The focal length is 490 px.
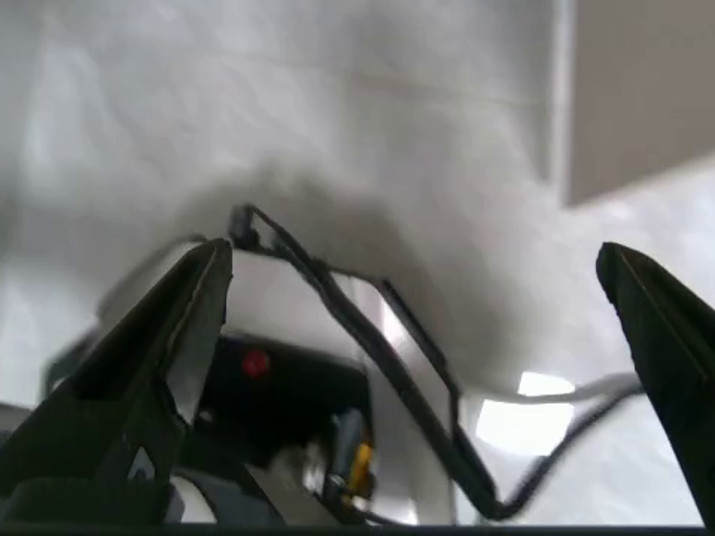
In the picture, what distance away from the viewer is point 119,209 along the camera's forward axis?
2.967ft

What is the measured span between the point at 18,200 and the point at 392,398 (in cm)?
83.2

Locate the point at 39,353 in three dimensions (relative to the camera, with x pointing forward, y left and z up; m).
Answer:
(0.954, 0.602, -0.163)

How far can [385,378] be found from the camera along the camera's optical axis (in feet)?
1.736

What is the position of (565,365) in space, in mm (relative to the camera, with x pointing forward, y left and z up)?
(742, -324, -152)

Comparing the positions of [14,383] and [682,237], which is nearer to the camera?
[682,237]

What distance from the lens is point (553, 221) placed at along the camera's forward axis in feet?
2.451

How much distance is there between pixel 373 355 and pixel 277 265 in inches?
5.69

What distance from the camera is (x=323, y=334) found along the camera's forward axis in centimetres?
54.3

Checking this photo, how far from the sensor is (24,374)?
96.5 cm

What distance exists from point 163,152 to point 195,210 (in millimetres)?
122

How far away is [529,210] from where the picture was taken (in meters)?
0.755

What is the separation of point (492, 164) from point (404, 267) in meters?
0.216

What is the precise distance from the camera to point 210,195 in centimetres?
86.4

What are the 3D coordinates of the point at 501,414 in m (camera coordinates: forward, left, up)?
(0.764, -0.229, -0.233)

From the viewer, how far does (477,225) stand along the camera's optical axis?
0.770m

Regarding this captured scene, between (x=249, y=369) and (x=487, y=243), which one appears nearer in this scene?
(x=249, y=369)

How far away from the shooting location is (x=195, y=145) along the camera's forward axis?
0.868 m

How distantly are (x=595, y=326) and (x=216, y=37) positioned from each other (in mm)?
793

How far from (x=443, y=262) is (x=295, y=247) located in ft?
0.999
